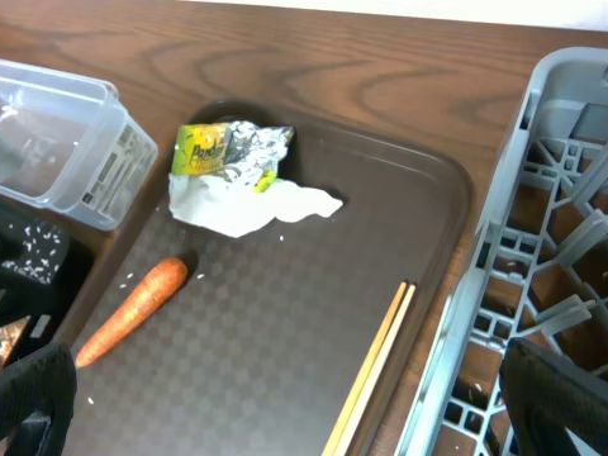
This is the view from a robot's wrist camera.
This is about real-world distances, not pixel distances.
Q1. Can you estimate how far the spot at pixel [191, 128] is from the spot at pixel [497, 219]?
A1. Approximately 31.7 centimeters.

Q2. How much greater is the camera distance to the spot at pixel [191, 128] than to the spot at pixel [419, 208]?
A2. Approximately 7.7 centimeters.

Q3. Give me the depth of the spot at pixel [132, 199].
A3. Approximately 43.4 centimeters.

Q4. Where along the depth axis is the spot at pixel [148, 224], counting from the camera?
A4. Approximately 42.2 centimeters.

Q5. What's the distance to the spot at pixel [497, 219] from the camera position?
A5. Approximately 24.1 centimeters.

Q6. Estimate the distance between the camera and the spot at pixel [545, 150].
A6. Approximately 32.9 centimeters.

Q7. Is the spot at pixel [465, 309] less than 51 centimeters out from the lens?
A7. Yes.

